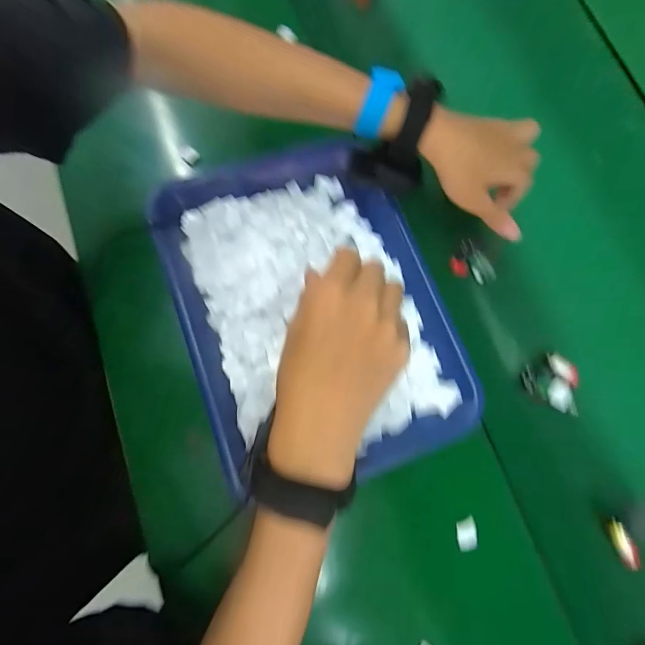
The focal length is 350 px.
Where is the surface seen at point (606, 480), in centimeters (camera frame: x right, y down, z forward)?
(51.8, 28.9, 63.2)

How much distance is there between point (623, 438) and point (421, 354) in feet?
1.777

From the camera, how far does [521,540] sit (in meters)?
0.378

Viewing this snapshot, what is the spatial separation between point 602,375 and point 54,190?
87.3cm

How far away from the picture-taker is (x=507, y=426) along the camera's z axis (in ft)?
2.276

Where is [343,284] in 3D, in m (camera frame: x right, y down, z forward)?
(0.013, -0.023, 0.210)

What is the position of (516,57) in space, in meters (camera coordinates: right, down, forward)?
(0.466, -0.637, 0.833)

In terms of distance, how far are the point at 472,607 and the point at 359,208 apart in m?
0.439

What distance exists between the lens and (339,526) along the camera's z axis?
40.4 centimetres

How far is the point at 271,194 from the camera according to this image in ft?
1.278

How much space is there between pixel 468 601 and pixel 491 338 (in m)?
0.464

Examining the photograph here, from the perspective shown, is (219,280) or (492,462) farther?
(492,462)

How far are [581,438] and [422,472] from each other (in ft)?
1.431

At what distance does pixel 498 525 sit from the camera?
391 mm

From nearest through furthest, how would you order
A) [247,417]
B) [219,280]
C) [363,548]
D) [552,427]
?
[247,417] → [219,280] → [363,548] → [552,427]

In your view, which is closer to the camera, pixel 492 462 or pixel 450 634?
pixel 450 634

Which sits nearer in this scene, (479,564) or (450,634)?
(450,634)

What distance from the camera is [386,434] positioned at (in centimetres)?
34.5

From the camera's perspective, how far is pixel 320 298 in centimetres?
21.0

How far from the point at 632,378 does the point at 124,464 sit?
791 millimetres

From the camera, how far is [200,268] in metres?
0.363

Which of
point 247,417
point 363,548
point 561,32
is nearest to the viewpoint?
point 247,417

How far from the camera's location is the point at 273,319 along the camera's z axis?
352 mm
